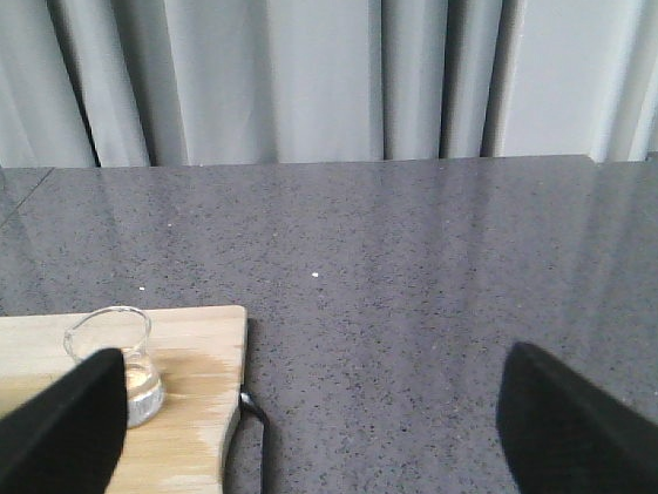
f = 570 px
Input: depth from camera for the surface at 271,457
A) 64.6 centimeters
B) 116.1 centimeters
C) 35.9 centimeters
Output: C) 35.9 centimeters
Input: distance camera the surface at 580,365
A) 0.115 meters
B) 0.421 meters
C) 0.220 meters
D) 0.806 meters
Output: B) 0.421 meters
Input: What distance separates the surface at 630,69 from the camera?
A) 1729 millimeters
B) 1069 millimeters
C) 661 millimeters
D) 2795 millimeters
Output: C) 661 millimeters
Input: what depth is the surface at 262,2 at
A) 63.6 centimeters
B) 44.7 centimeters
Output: A) 63.6 centimeters
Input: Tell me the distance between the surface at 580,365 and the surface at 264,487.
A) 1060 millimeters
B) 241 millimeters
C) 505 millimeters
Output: B) 241 millimeters
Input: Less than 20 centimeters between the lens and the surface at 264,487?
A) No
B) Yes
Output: A) No
